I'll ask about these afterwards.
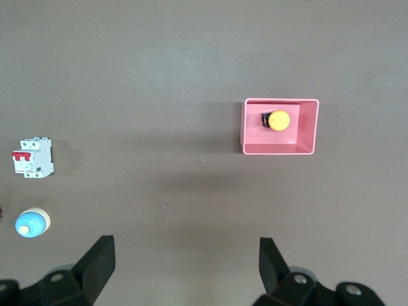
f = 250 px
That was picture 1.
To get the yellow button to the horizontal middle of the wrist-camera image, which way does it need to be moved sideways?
left

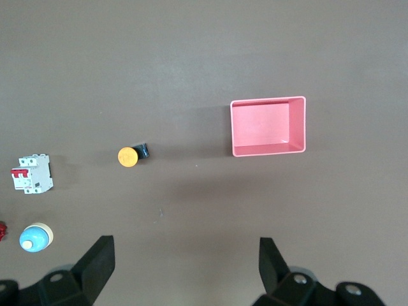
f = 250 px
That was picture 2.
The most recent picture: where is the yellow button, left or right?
left

